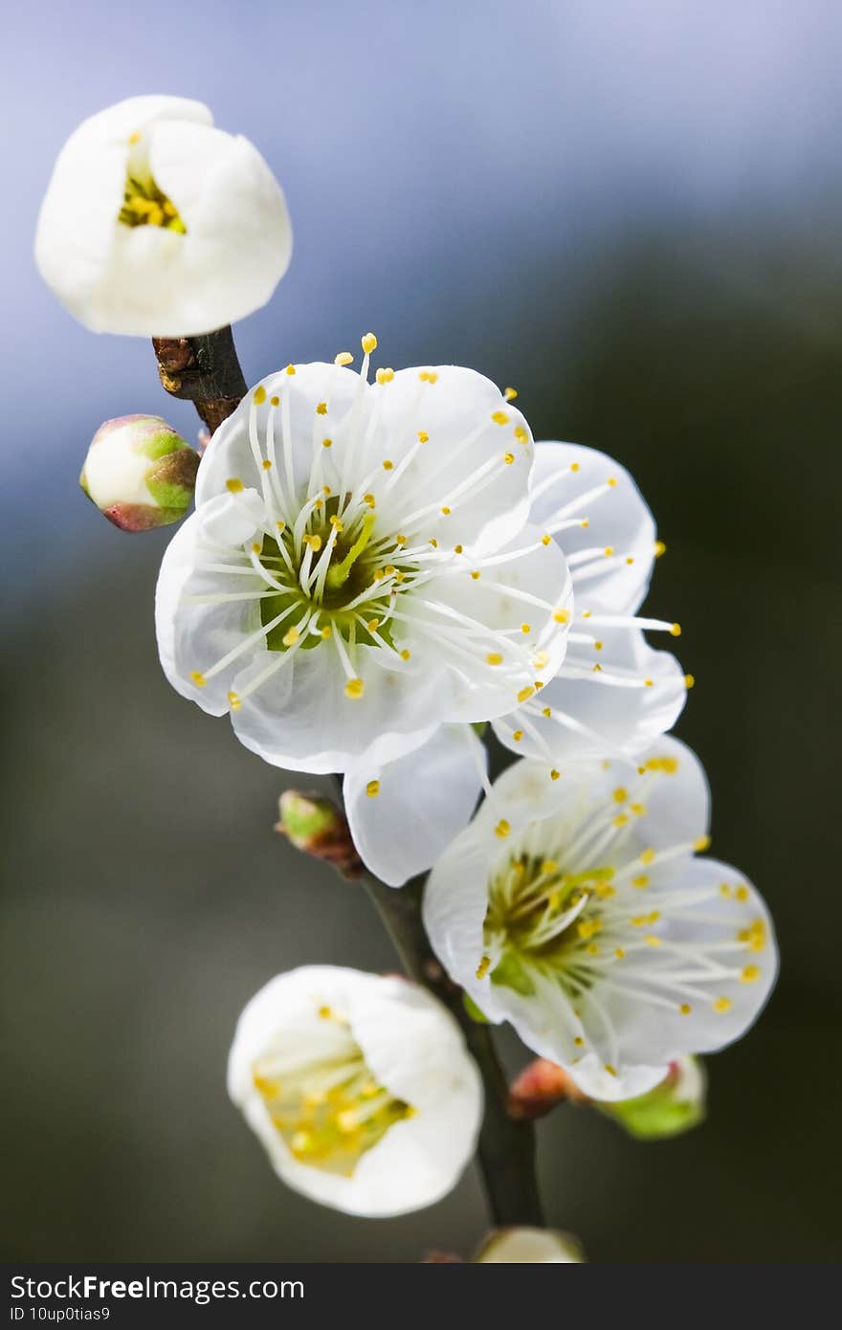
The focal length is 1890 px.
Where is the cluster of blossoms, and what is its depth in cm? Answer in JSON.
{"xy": [405, 679], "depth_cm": 11.0}
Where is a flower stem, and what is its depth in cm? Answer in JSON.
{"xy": [497, 1122], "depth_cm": 11.9}
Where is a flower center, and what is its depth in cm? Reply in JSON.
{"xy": [327, 1103], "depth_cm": 11.5}
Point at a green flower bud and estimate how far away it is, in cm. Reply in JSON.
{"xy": [140, 473], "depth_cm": 10.6}
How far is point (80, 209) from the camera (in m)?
0.10
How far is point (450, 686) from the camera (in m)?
0.11
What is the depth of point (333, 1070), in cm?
11.6
